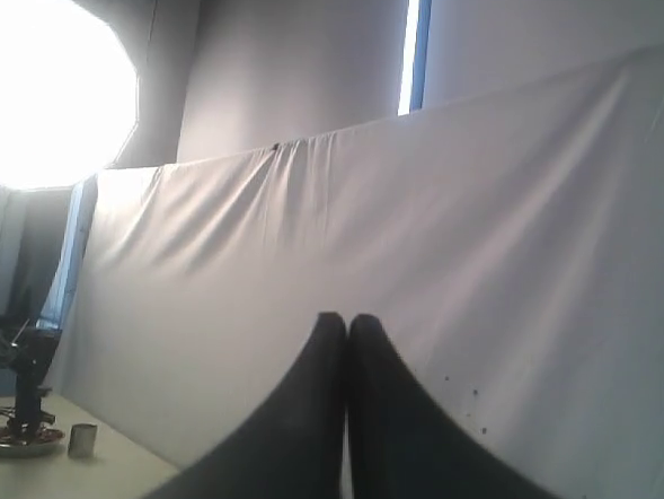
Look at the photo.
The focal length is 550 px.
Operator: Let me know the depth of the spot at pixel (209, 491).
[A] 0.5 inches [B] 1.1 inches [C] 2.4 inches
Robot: C
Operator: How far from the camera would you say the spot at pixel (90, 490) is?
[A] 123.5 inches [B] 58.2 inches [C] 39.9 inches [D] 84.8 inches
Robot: B
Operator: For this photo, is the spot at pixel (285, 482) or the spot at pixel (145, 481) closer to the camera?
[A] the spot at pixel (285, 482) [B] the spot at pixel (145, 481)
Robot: A
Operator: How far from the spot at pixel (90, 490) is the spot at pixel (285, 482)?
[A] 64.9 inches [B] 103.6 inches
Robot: A
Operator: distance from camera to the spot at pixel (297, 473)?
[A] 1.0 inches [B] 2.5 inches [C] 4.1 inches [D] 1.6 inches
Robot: B
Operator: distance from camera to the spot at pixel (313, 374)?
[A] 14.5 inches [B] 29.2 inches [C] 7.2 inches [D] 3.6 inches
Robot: D
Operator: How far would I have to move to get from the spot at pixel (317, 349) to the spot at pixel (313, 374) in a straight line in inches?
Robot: 0.4 inches
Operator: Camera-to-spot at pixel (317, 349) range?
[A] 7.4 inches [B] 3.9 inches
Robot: B
